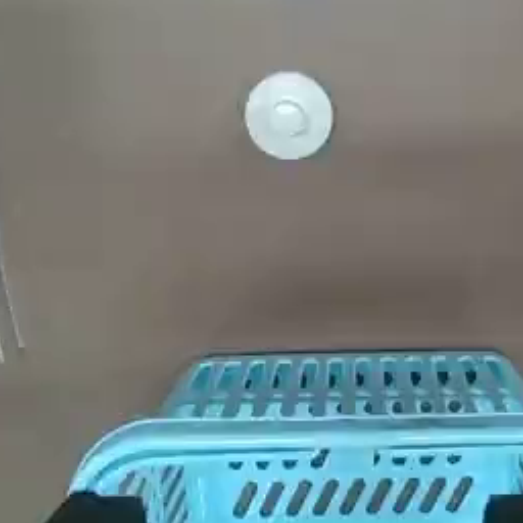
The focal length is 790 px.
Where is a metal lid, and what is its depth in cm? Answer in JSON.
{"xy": [291, 113], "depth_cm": 53.8}
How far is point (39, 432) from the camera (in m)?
0.619
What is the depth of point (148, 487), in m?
0.519
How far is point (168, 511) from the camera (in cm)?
56.3
